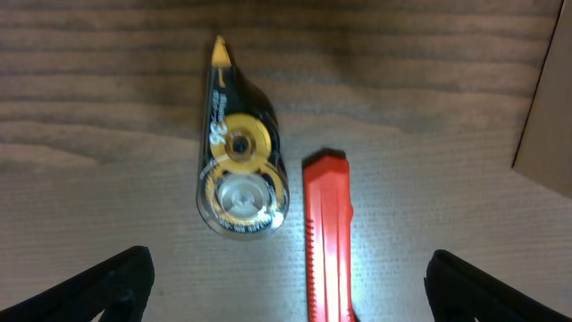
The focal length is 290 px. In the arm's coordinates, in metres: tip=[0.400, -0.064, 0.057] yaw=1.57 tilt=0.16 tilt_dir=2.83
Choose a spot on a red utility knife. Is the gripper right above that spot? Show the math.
Red utility knife: at (326, 173)
Going straight down, the gripper lands at: (280, 193)
Offset right in the image ≈ 0.024 m
Offset up in the image ≈ 0.010 m
Image right, in the arm's axes = (cos(yaw), sin(yaw)) = (cos(1.57), sin(1.57)) = (0.001, 1.000)
Image up, in the arm's axes = (-sin(yaw), cos(yaw)) = (-1.000, 0.001)
Move = offset right × image right + offset up × image up = 0.024 × (0.001, 1.000) + 0.010 × (-1.000, 0.001) = (-0.010, 0.024) m
Target = tip + move = (0.400, -0.064) + (-0.010, 0.024) = (0.390, -0.040) m
Distance to move = √((-0.010)² + 0.024²) = 0.026 m
Lined up (within 0.02 m)? 0.026 ≥ 0.02, so no
